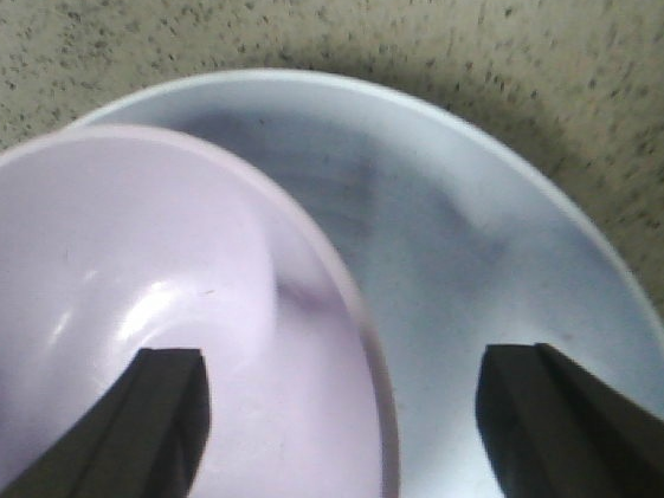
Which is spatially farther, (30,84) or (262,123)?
(30,84)

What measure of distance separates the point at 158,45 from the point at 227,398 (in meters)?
0.120

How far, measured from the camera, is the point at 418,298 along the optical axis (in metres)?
0.165

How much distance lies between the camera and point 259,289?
16.4cm

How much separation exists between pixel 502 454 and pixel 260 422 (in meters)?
0.084

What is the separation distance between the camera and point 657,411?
13.0cm

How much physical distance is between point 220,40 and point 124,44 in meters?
0.036

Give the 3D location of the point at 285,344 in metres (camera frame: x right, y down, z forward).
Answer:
(-0.013, 0.026, 0.163)

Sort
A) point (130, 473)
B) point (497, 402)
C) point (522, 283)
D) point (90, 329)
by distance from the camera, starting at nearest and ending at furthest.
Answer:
point (130, 473) → point (497, 402) → point (522, 283) → point (90, 329)

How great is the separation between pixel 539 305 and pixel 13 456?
144 millimetres

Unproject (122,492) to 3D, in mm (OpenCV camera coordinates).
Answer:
(-25, 29, 72)

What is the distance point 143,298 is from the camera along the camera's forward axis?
172 mm

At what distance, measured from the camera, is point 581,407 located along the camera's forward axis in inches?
3.52

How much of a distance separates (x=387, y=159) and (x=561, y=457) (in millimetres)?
93

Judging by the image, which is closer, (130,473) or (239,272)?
(130,473)

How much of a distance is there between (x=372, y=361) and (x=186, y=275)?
79 millimetres

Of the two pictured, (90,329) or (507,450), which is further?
(90,329)

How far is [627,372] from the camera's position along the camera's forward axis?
0.134 m

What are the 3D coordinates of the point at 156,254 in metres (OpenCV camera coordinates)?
(-0.049, 0.002, 0.167)

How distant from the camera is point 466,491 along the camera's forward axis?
15.3 centimetres

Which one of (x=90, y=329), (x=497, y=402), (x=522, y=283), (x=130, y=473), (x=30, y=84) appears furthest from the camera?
(x=30, y=84)

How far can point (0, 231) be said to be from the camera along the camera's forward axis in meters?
0.151

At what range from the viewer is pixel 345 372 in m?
0.137
